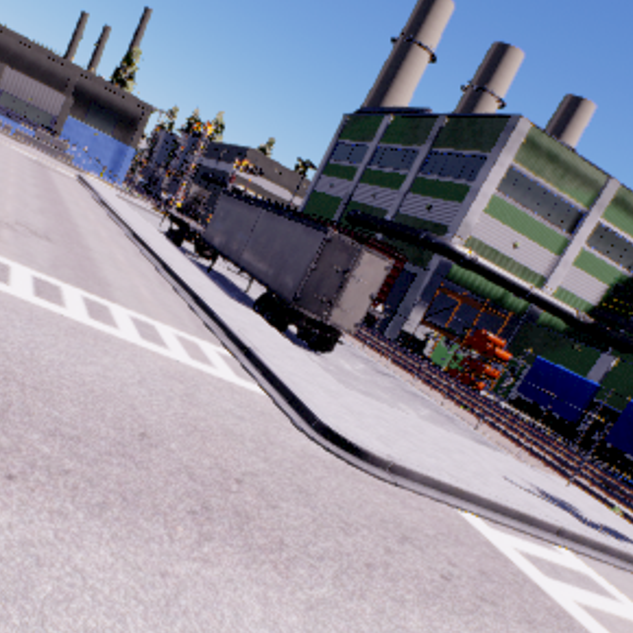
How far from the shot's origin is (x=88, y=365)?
9528 mm

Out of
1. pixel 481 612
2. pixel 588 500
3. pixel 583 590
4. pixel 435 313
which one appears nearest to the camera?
pixel 481 612

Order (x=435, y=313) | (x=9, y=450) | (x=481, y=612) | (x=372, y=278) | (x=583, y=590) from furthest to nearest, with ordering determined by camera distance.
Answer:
(x=435, y=313) > (x=372, y=278) > (x=583, y=590) > (x=481, y=612) > (x=9, y=450)

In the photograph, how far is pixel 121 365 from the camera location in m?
10.4

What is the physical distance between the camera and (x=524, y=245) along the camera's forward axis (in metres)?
48.6

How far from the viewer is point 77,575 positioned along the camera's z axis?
4.56m

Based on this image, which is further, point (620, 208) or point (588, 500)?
point (620, 208)

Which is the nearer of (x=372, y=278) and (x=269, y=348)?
(x=269, y=348)

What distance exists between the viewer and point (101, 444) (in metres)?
7.06

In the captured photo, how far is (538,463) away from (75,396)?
17.3 metres

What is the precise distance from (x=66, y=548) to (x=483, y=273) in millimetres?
43363

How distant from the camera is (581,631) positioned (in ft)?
30.3

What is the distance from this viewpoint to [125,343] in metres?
11.9

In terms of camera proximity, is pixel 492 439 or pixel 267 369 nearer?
pixel 267 369

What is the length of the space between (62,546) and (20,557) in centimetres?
43

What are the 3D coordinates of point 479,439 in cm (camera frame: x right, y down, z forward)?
(482, 390, 2219)

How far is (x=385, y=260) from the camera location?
24931mm

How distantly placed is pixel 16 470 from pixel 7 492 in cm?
44

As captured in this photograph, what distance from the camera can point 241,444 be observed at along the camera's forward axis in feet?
31.5

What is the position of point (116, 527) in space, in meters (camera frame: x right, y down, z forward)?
(-1.69, 1.78, 5.52)

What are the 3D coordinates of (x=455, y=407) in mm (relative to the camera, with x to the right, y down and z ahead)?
(4789, 3401, 26036)

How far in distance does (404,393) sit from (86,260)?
1212cm

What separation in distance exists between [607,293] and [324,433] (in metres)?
44.4
